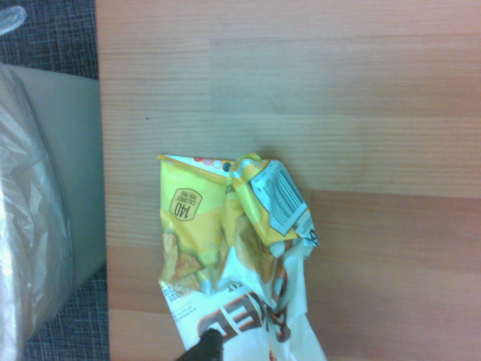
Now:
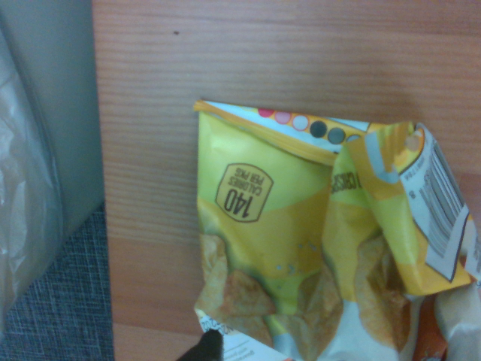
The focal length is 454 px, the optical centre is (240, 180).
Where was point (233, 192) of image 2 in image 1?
[179, 204]
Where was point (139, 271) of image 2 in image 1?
[126, 267]
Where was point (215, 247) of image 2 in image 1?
[171, 241]
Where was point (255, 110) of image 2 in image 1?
[192, 158]
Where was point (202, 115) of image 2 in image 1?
[162, 162]
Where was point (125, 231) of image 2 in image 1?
[117, 240]
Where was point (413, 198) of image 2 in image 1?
[259, 191]
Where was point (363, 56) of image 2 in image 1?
[248, 126]
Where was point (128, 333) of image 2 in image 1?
[119, 314]
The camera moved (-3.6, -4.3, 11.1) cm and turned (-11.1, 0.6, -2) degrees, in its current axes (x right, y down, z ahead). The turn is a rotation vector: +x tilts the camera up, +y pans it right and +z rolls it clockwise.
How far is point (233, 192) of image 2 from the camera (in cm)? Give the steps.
In image 1: (179, 204)
Lens distortion: small
Corrected for the turn = (179, 204) rotated by (11.1, -0.6, 2) degrees = (174, 113)
Shift in y = 113 - 192 = -79 px
Pixels from centre = 113 - 180 = -67 px
Depth = (focal length * move down - pixels from centre * move ahead) / shift = (454 * (-4.3) - (-67) * 11.1) / (-79) = (-1952.2 - (-743.7)) / (-79) = -1208.5 / (-79) = 15.3 cm
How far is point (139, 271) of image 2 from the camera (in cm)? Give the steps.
In image 1: (126, 267)
Lens distortion: small
Corrected for the turn = (126, 267) rotated by (11.1, -0.6, 2) degrees = (122, 174)
Shift in y = 174 - 271 = -97 px
Pixels from centre = 174 - 180 = -6 px
Depth = (focal length * move down - pixels from centre * move ahead) / shift = (454 * (-4.3) - (-6) * 11.1) / (-97) = (-1952.2 - (-66.6)) / (-97) = -1885.6 / (-97) = 19.4 cm
